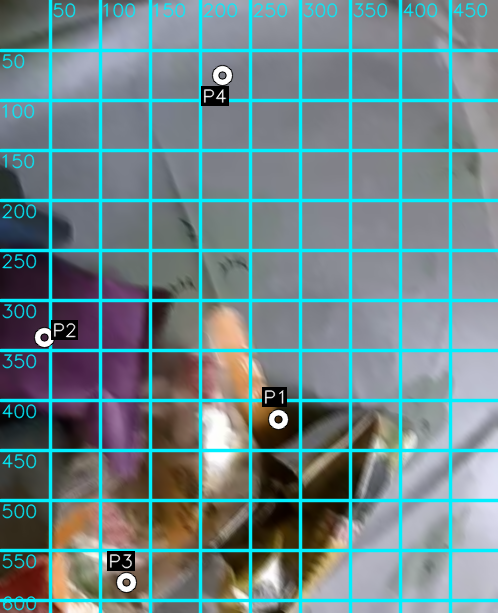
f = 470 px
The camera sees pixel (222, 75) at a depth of 6 inches.
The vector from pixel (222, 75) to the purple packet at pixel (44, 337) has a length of 4 inches.
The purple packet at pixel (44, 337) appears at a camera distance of 4 inches.
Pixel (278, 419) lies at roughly 7 inches from the camera.
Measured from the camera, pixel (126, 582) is 5 inches away.
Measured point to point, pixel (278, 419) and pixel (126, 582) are 3 inches apart.
